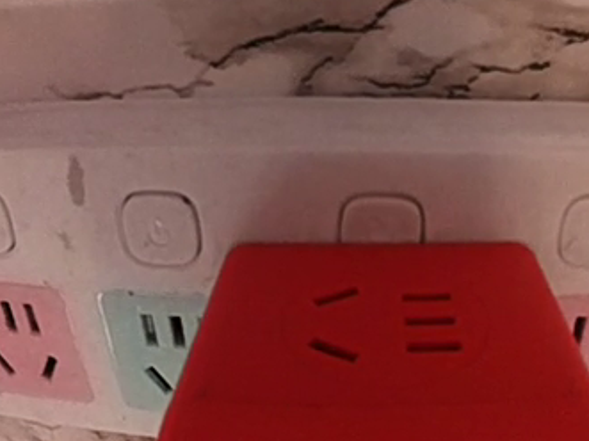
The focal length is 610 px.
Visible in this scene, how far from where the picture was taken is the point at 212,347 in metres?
0.089

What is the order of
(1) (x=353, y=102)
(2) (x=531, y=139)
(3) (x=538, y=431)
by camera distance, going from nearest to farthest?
1. (3) (x=538, y=431)
2. (2) (x=531, y=139)
3. (1) (x=353, y=102)

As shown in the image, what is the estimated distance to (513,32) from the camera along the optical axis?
0.394ft

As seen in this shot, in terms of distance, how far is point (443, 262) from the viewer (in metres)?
0.105

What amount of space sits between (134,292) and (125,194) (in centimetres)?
2.2

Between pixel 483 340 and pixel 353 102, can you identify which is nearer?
pixel 483 340

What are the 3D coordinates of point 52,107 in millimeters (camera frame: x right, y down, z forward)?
(-56, -25, 132)

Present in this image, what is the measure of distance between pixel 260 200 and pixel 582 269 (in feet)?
0.208

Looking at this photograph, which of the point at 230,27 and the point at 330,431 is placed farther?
the point at 230,27

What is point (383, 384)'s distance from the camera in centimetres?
8.0

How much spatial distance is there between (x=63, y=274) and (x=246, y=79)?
2.27 inches

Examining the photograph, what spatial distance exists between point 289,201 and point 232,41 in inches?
1.61

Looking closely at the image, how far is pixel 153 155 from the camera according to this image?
0.359ft

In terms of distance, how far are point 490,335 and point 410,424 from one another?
0.070 ft

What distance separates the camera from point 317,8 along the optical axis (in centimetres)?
12.3

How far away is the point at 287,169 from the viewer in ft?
0.355

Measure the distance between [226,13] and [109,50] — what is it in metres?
0.029

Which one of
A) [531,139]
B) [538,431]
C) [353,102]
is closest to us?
[538,431]

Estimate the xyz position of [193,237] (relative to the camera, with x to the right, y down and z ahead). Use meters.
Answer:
(-0.019, 0.003, 0.116)

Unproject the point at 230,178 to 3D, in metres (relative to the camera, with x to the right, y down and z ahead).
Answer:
(-0.012, -0.007, 0.110)

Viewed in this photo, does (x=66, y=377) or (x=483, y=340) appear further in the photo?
(x=66, y=377)

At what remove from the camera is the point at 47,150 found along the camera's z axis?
112mm

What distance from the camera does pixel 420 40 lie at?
0.404ft
